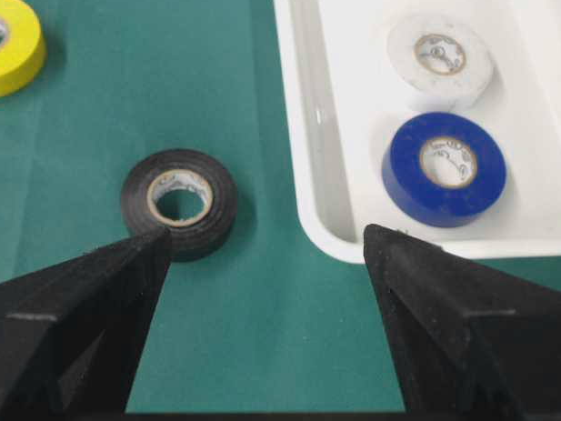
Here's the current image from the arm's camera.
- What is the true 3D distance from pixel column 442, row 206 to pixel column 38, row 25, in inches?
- Estimated: 11.1 inches.
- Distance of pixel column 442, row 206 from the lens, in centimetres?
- Its depth is about 35.3 centimetres.
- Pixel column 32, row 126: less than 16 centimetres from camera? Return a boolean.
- False
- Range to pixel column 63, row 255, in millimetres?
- It's roughly 332 millimetres from the lens.
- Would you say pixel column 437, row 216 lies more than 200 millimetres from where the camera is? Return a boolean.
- True
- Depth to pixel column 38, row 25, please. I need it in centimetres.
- 38.6 centimetres.
